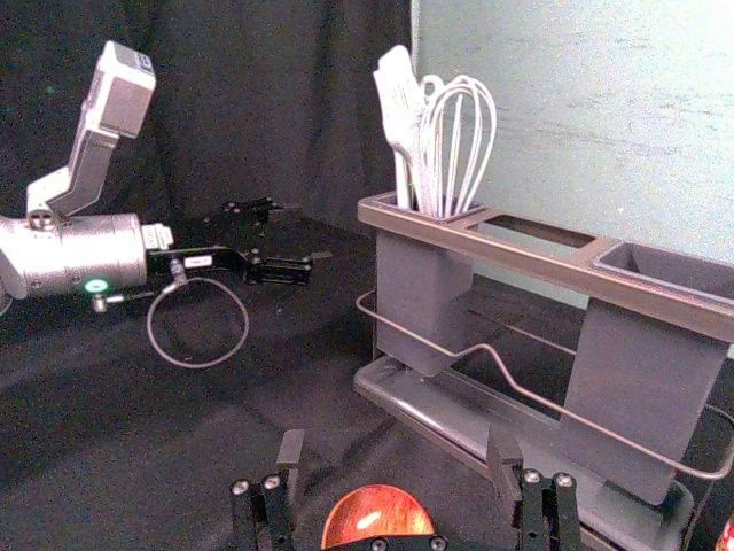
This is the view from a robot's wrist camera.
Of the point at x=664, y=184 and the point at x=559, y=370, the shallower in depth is the point at x=559, y=370.
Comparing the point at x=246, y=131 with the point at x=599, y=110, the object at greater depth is the point at x=246, y=131.
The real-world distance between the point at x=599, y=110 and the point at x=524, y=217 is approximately 54 centimeters.
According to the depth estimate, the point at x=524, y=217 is 29 centimeters from the camera.
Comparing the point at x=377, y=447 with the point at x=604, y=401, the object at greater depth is the point at x=377, y=447.
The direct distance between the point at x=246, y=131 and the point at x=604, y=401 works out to 74 centimeters.
